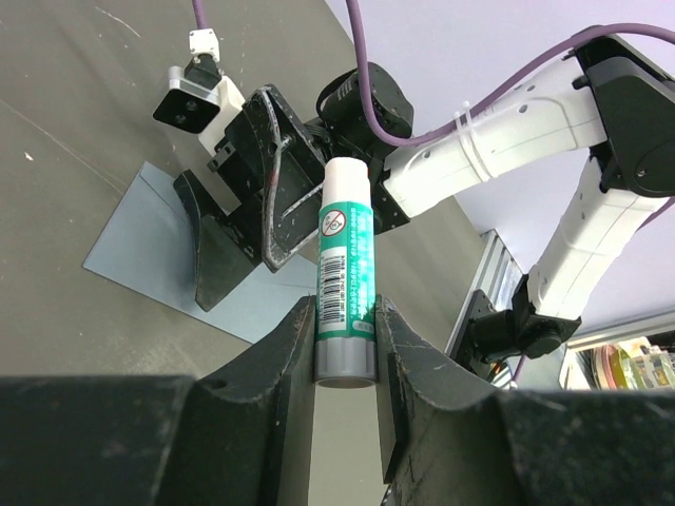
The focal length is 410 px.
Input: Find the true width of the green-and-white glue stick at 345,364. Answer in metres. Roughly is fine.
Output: 0.02
